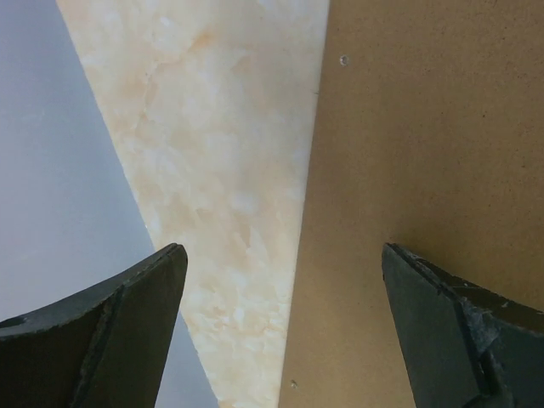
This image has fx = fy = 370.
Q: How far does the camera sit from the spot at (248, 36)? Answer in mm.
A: 168 mm.
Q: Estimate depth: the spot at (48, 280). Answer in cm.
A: 25.0 cm.
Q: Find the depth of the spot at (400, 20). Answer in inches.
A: 5.3 in.
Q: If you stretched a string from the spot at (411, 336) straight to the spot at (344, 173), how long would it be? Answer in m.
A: 0.076 m.
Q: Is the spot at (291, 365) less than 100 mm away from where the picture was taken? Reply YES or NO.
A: NO.
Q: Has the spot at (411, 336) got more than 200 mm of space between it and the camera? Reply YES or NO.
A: NO.
